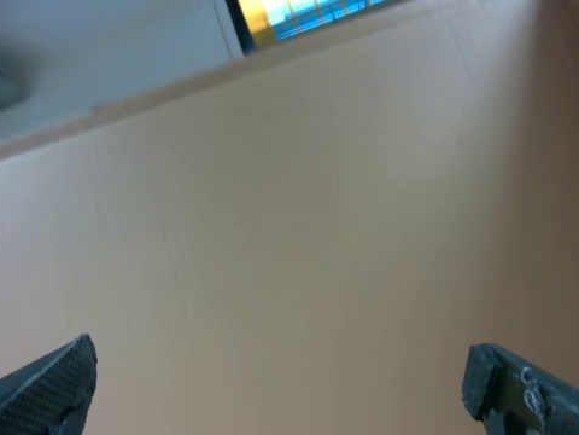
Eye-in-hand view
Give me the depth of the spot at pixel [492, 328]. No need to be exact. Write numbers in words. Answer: five hundred eighty-five millimetres
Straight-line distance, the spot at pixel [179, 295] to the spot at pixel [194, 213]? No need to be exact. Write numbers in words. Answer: one hundred thirty-five millimetres
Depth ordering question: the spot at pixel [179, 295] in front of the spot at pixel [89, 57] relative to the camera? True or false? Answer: true
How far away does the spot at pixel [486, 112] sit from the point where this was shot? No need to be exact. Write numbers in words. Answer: six hundred five millimetres
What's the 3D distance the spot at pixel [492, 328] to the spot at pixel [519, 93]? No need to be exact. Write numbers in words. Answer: three hundred sixty-one millimetres
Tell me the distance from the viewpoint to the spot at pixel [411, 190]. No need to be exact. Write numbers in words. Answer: six hundred nine millimetres
